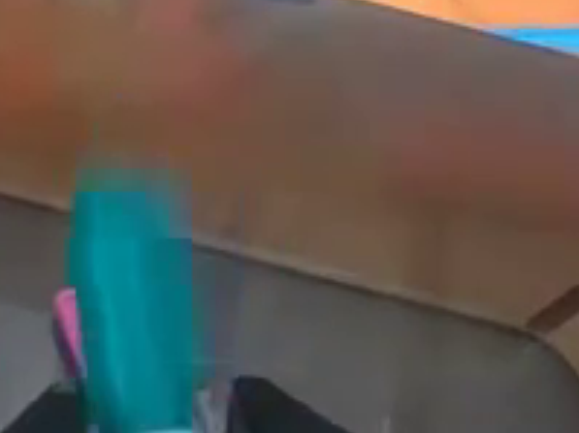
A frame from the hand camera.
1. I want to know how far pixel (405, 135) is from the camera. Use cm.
18.7 cm
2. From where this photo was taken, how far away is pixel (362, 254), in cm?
21.9 cm
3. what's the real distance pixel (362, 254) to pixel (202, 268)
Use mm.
36 mm
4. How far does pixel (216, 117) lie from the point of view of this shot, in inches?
7.2 in
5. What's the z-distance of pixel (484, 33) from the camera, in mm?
163 mm
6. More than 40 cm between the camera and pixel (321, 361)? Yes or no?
no
